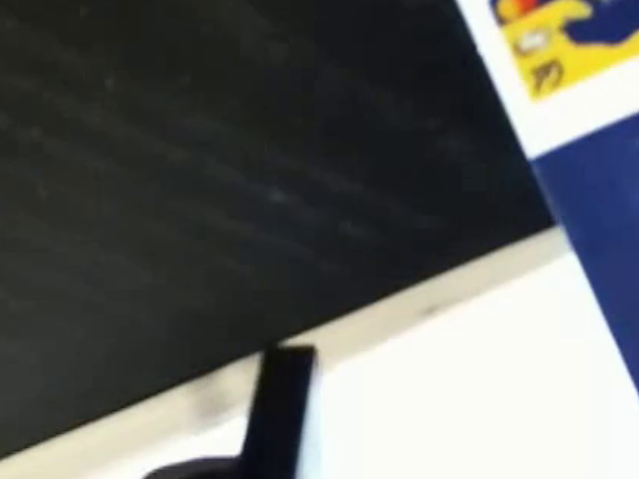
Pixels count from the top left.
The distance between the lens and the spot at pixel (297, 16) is 0.167 m.
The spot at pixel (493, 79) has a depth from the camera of 0.166 m.
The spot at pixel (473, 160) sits 0.172 m from the camera.
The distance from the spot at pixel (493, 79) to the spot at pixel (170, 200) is 0.053 m.
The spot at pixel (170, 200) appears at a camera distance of 0.179 m.
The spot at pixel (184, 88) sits 0.172 m from the camera.
